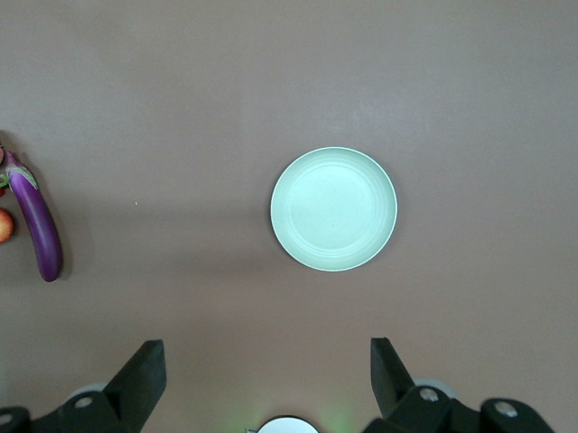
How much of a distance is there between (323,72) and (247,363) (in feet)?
1.889

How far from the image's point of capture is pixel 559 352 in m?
0.667

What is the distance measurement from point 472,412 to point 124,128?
2.234 ft

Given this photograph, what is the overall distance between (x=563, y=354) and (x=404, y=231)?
15.61 inches

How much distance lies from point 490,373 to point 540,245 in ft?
0.882

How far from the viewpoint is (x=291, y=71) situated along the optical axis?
605 mm

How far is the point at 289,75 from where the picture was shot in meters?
0.606

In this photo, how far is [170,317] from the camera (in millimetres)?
696

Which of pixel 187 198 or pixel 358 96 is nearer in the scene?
pixel 358 96

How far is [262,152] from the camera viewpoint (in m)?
0.631

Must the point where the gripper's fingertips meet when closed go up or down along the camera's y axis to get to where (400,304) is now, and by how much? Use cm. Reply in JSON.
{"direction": "down", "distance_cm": 10.6}

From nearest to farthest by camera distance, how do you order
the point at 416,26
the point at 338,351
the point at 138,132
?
the point at 416,26 → the point at 138,132 → the point at 338,351

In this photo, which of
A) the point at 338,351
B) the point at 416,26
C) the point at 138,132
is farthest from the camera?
the point at 338,351

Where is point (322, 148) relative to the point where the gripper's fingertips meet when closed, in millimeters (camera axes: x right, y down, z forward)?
(66, -181, 445)

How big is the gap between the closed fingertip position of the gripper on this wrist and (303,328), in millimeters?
546

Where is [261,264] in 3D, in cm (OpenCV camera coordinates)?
(-5.7, 8.9, 66.7)

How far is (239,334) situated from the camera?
694mm

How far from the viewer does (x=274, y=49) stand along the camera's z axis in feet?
1.968

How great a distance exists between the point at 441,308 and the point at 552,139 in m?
0.359

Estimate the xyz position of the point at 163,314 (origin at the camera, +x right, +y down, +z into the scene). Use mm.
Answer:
(-256, 193, 696)

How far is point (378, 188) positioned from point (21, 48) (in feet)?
2.255

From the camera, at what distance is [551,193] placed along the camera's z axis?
61.7 cm

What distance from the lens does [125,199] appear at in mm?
659

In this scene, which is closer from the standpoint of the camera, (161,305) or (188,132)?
(188,132)

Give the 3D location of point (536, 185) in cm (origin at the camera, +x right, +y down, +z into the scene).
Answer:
(43.6, -5.8, 61.6)

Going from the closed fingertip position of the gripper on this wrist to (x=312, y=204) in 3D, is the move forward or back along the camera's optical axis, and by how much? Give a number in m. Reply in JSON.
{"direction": "forward", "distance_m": 0.470}
